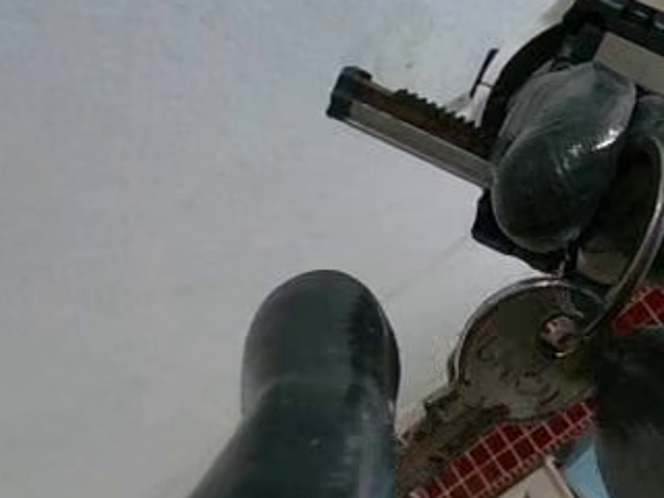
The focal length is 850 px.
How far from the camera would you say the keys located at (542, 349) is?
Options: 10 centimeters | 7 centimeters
10 centimeters
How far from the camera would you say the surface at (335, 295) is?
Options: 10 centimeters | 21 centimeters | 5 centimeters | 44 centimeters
10 centimeters
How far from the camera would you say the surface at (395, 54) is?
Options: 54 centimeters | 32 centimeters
54 centimeters
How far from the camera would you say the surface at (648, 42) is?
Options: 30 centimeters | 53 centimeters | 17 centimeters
17 centimeters
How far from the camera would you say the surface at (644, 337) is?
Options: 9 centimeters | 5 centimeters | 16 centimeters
9 centimeters
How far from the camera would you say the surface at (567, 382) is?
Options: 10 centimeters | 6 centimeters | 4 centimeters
10 centimeters
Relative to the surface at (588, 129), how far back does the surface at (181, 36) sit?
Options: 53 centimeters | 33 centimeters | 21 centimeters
33 centimeters
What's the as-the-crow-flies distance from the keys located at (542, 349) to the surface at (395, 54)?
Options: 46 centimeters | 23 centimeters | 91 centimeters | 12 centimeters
46 centimeters
